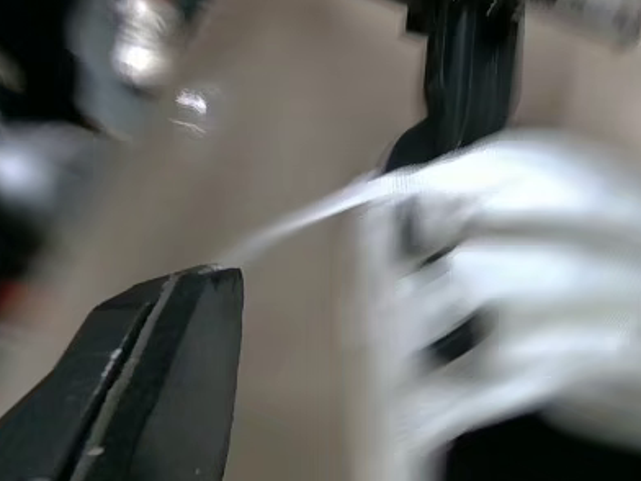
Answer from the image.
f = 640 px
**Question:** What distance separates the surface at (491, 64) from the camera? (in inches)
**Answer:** The surface at (491, 64) sits about 8.1in away.

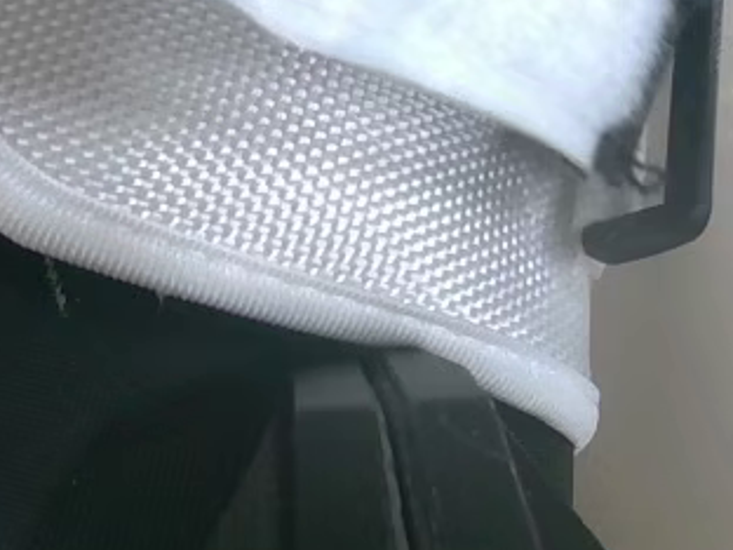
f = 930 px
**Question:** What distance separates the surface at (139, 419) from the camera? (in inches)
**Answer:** The surface at (139, 419) sits about 3.5in away.

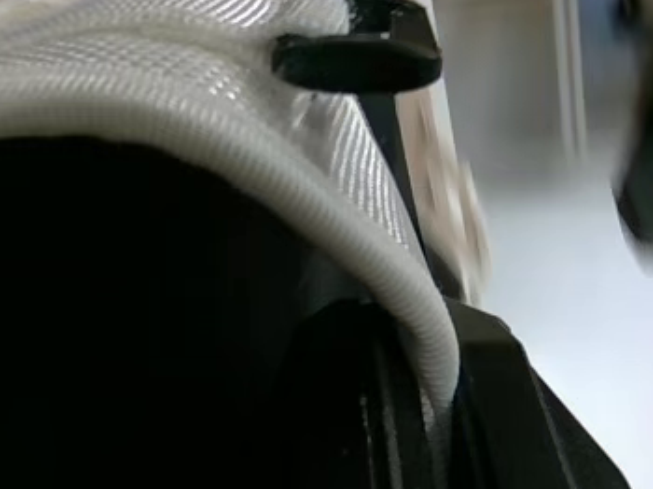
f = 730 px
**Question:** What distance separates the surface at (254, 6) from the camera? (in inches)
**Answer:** The surface at (254, 6) sits about 3.4in away.

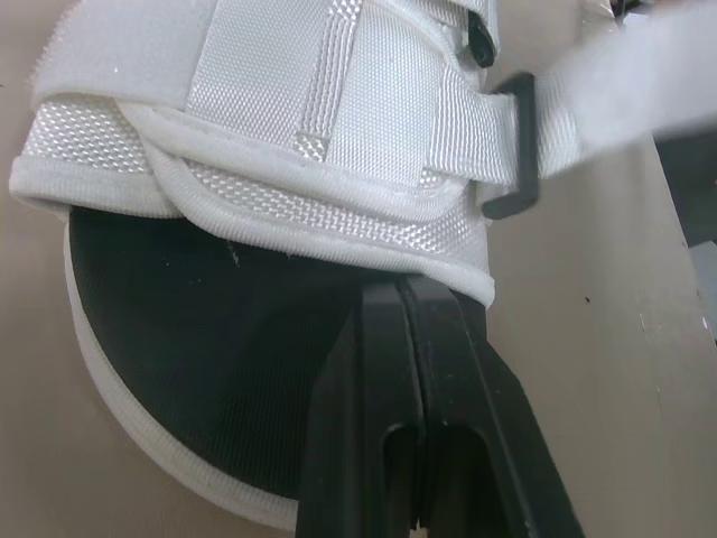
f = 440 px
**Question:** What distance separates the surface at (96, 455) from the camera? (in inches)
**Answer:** The surface at (96, 455) sits about 3.5in away.

